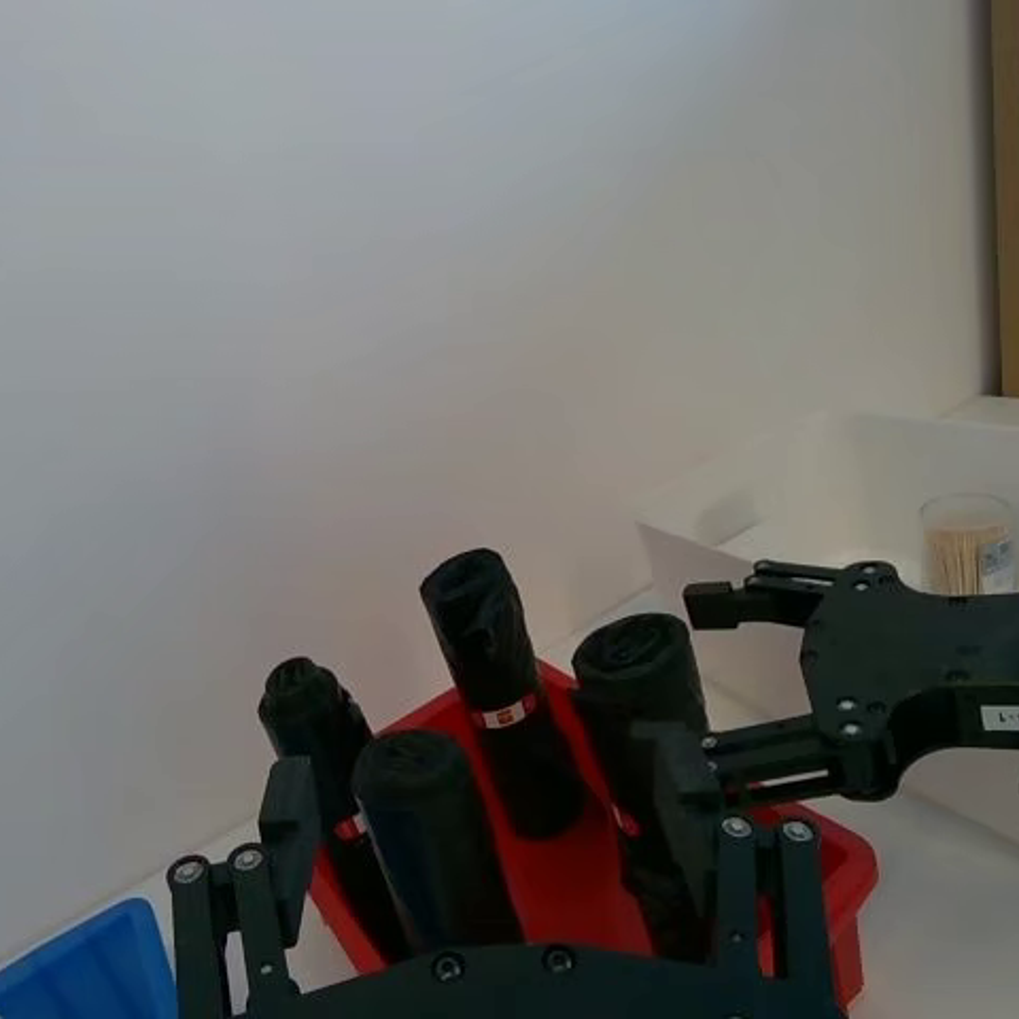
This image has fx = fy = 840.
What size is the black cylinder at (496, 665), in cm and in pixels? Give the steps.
True span ≈ 15.9 cm
Edges: (454, 556), (560, 831)
Span in pixels = √((560 - 454)² + (831 - 556)²) = 295 px
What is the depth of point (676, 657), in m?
0.307
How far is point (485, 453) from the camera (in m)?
0.585
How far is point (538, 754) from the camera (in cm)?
42.8
